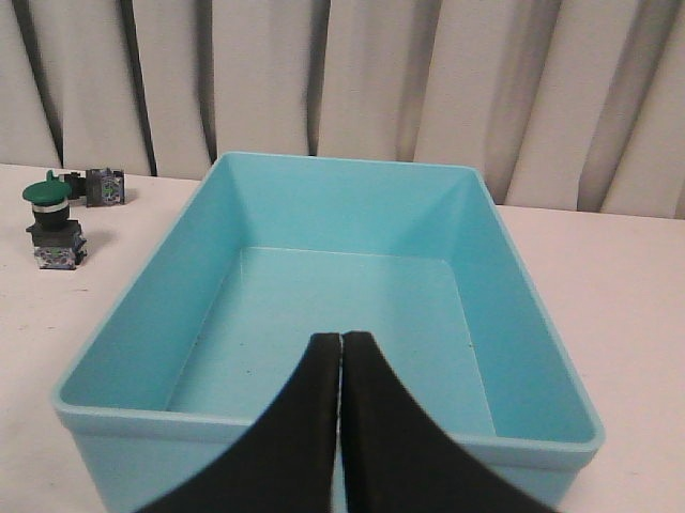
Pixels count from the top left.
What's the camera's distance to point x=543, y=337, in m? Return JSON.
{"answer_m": 0.290}
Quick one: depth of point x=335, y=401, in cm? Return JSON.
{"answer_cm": 8.7}
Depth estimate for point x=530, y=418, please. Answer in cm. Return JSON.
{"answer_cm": 29.3}
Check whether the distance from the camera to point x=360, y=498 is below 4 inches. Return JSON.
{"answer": true}
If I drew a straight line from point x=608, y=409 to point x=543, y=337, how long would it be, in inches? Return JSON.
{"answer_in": 5.1}
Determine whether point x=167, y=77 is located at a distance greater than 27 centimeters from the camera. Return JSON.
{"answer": true}
